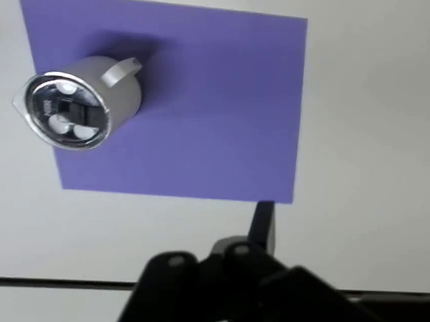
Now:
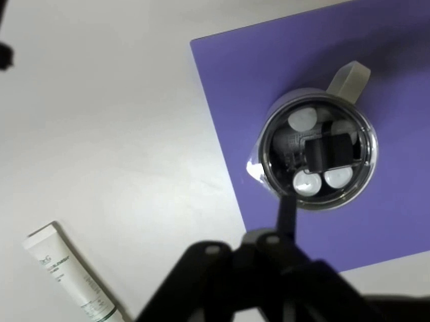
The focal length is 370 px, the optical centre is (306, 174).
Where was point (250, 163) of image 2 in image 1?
[19, 100]
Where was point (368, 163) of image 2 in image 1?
[105, 130]
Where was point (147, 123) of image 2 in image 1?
out of view
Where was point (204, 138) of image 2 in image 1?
[22, 65]
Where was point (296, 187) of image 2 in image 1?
[49, 126]
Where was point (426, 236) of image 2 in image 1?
[191, 188]
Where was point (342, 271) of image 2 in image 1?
[124, 194]
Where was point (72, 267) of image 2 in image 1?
out of view
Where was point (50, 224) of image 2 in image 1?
out of view
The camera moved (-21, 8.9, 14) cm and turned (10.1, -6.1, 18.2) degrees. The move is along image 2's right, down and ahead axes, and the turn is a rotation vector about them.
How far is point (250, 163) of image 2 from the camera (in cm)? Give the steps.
Same point in image 1: (19, 100)
Lens distortion: small
With the camera's turn undone = (19, 100) rotated by (-10.1, 6.1, -18.2) degrees = (79, 248)
Disparity in x = 79 - 250 = -171 px
Pixels from centre = 79 - 306 = -227 px
Depth = (focal length * move right - pixels from centre * move ahead) / disparity = (370 * (-21) - (-227) * 14) / (-171) = (-7770 - (-3178)) / (-171) = -4592 / (-171) = 26.9 cm
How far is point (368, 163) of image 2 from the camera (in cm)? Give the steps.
Same point in image 1: (105, 130)
Lens distortion: small
With the camera's turn undone = (105, 130) rotated by (-10.1, 6.1, -18.2) degrees = (158, 251)
Disparity in x = 158 - 368 = -210 px
Pixels from centre = 158 - 306 = -148 px
Depth = (focal length * move right - pixels from centre * move ahead) / disparity = (370 * (-21) - (-148) * 14) / (-210) = (-7770 - (-2072)) / (-210) = -5698 / (-210) = 27.1 cm
